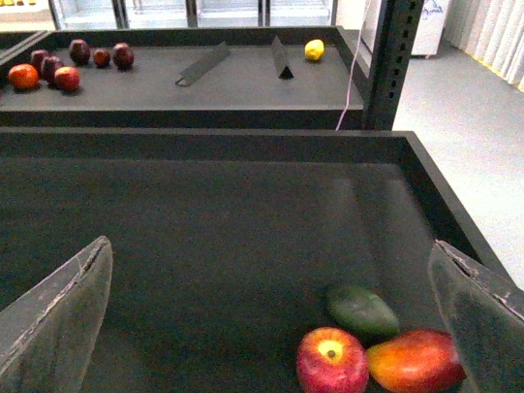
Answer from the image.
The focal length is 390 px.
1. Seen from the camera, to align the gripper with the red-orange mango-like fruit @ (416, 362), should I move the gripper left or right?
Right.
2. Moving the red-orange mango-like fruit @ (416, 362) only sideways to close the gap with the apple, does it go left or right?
Left.
